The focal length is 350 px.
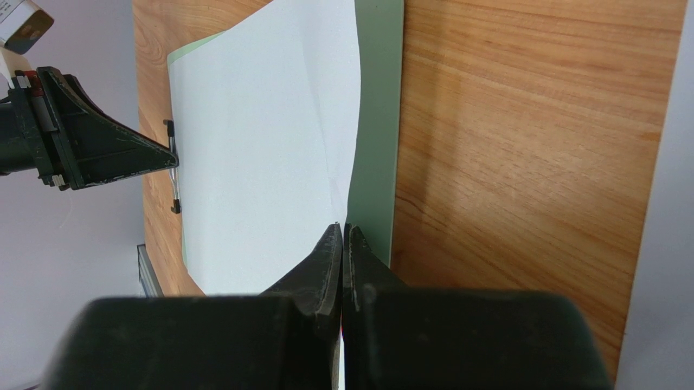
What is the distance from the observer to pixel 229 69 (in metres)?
0.237

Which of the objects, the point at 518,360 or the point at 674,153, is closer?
the point at 518,360

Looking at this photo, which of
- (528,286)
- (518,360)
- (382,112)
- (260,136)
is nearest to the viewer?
(518,360)

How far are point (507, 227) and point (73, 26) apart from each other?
60.0 centimetres

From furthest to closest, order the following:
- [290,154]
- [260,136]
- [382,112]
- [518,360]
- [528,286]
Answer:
1. [260,136]
2. [290,154]
3. [382,112]
4. [528,286]
5. [518,360]

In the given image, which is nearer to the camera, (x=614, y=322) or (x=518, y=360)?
(x=518, y=360)

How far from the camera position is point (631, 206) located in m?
0.077

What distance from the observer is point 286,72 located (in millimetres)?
181

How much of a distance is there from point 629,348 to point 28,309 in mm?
852

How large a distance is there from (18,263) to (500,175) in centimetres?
76.9

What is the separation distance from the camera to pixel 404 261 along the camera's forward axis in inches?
5.30

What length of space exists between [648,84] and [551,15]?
2.8cm

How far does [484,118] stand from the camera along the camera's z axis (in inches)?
4.03

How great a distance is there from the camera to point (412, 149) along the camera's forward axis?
12.4 cm

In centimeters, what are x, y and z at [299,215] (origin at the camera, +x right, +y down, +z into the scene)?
(-2.3, 1.2, 18.7)

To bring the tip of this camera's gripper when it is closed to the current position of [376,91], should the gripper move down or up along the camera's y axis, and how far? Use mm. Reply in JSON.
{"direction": "up", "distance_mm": 55}

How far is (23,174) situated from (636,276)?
0.714 m

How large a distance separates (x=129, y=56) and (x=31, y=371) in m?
0.648

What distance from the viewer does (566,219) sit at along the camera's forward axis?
0.290 feet

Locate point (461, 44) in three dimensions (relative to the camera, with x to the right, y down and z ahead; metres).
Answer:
(0.036, -0.045, 0.105)

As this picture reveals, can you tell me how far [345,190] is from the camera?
0.151 m

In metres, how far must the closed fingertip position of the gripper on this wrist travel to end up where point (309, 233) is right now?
0.035

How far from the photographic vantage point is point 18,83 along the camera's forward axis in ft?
0.874

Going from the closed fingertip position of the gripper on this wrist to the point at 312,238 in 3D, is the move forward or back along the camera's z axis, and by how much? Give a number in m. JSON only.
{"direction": "forward", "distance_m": 0.029}

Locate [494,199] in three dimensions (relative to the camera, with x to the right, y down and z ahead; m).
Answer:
(0.045, 0.002, 0.103)

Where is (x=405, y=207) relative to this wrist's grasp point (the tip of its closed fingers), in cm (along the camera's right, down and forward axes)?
(2.4, -1.2, -1.9)

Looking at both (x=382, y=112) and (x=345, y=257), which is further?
(x=382, y=112)
